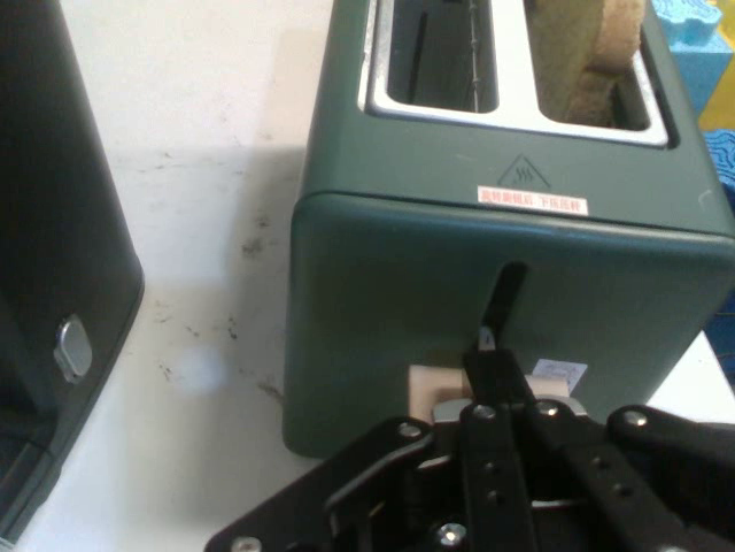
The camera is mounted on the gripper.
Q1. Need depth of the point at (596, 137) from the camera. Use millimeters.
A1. 213

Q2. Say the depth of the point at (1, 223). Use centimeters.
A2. 21.8

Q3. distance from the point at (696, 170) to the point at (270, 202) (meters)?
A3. 0.248

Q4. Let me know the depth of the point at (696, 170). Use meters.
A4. 0.209

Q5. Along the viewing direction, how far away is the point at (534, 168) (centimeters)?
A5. 20.1

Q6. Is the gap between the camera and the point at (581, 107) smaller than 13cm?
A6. no

